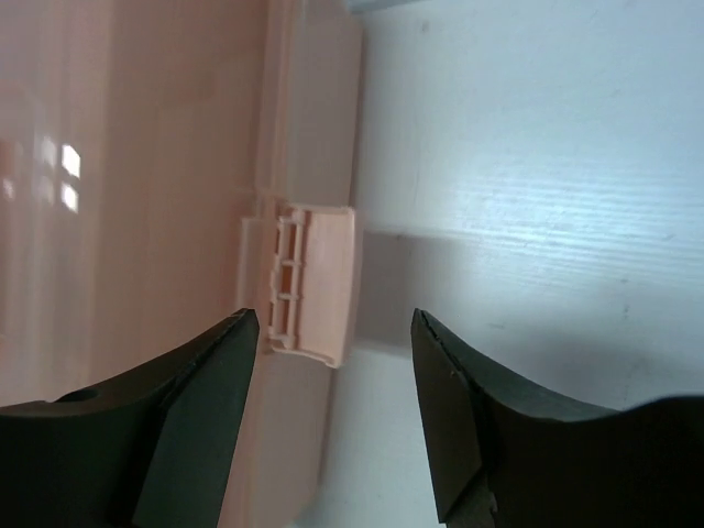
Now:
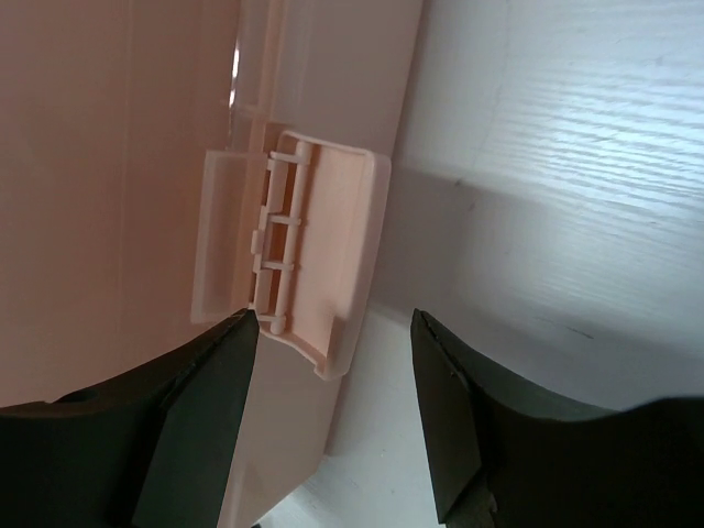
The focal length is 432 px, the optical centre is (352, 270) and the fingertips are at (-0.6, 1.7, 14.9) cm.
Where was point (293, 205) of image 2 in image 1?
[295, 252]
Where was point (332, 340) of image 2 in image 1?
[335, 343]
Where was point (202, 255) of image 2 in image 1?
[243, 294]
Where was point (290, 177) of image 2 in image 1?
[293, 234]
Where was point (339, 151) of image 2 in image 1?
[325, 213]
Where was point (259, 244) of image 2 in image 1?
[275, 281]
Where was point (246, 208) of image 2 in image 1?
[264, 257]
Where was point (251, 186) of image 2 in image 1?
[266, 242]
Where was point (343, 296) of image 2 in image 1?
[340, 312]
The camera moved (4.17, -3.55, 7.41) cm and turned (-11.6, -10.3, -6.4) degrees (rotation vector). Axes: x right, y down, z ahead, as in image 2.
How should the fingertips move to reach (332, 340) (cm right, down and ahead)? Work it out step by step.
In image 1: (335, 343)
Lens distortion: small
With the camera's turn undone = (335, 343) rotated by (11.6, 10.3, 6.4) degrees = (410, 257)
Disparity in y = 257 − 340 = -83 px
Pixels from centre = 257 − 270 = -13 px
Depth = (focal length × move down − pixels from centre × move ahead) / disparity = (432 × (-3.55) − (-13) × 7.41) / (-83) = (-1533.6 − (-96.33)) / (-83) = -1437.27 / (-83) = 17.3 cm
Right of the camera = (x − centre x) × depth / focal length = (332 − 352) × 17.3 / 432 = -0.8 cm
Down from the camera = (y − centre y) × depth / focal length = (340 − 270) × 17.3 / 432 = 2.8 cm
Offset = (right, down, depth) − fingertips = (-0.8, 2.8, 17.3) − (-0.6, 1.7, 14.9) = (-0.2, 1.1, 2.4) cm
Would closing now pinch that exact spot? no
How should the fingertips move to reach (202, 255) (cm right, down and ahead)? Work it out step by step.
In image 1: (243, 294)
Lens distortion: small
With the camera's turn undone = (243, 294) rotated by (11.6, 10.3, 6.4) degrees = (325, 199)
Disparity in x = 325 − 202 = 123 px
Pixels from centre = 325 − 352 = -27 px
Depth = (focal length × move right − pixels from centre × move ahead) / disparity = (432 × 4.17 − (-27) × 7.41) / 123 = (1801.44 − (-200.07)) / 123 = 2001.51 / 123 = 16.3 cm
Right of the camera = (x − centre x) × depth / focal length = (202 − 352) × 16.3 / 432 = -5.7 cm
Down from the camera = (y − centre y) × depth / focal length = (255 − 270) × 16.3 / 432 = -0.6 cm
Offset = (right, down, depth) − fingertips = (-5.7, -0.6, 16.3) − (-0.6, 1.7, 14.9) = (-5.1, -2.3, 1.4) cm
Would closing now pinch that exact spot? no
